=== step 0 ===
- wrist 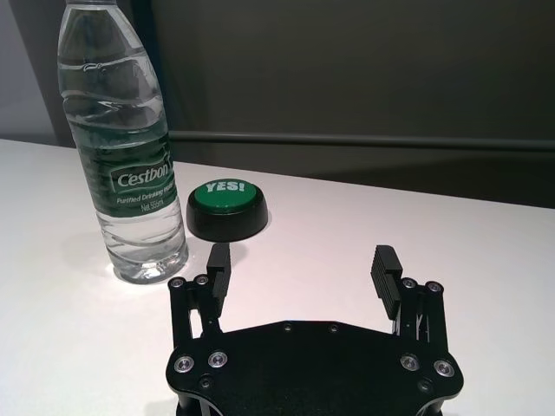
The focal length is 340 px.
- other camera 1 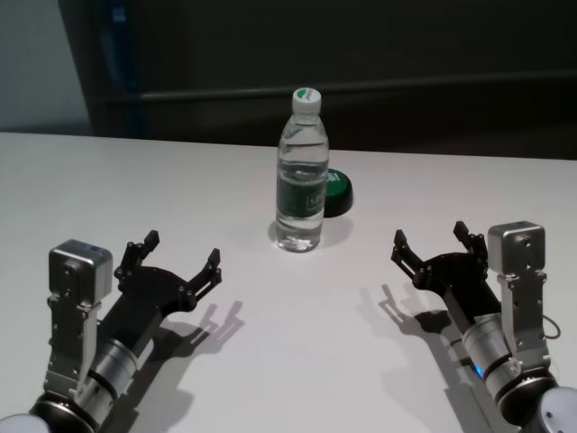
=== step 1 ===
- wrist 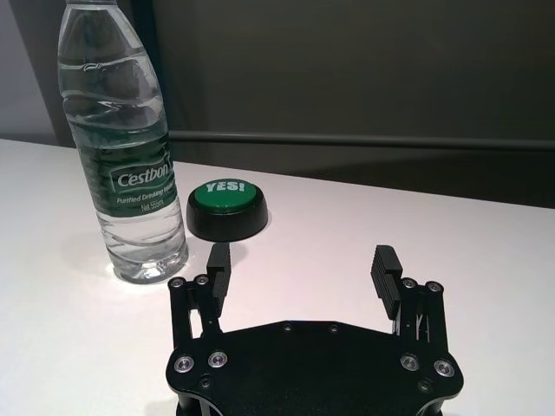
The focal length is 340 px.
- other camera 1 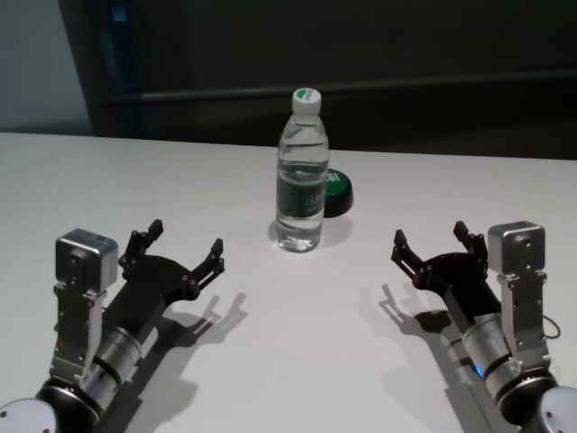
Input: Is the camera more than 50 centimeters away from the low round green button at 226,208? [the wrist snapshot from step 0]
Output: no
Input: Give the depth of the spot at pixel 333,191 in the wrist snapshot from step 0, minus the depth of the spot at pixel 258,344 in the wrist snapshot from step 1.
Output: 30.1 centimeters
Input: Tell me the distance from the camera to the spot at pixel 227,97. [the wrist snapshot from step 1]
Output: 86.2 centimeters
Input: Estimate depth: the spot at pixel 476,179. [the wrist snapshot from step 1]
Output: 83.8 centimeters
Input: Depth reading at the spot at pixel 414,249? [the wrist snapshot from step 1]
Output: 31.2 centimeters
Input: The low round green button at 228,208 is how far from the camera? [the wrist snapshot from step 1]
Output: 31.5 centimeters
